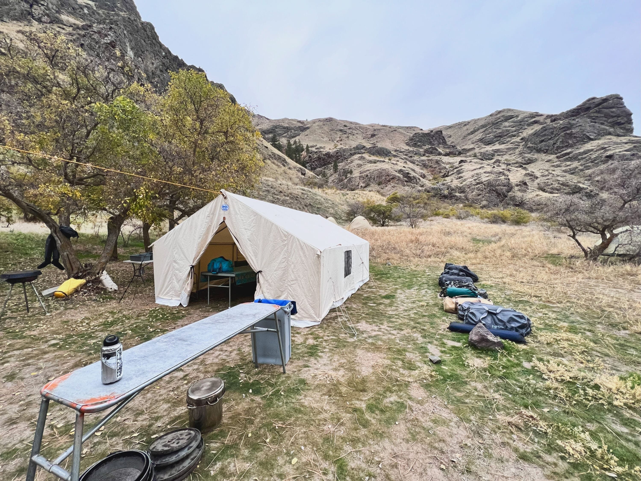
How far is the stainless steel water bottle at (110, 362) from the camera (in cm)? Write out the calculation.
Endpoints: (111, 334), (111, 382)
Real span ≈ 32.7 cm
Apparent span = 382 - 334 = 48 px
Focal length ≈ 260 px
Depth = focal length × real span / apparent span = 260 × 32.7 / 48 = 177.1 cm
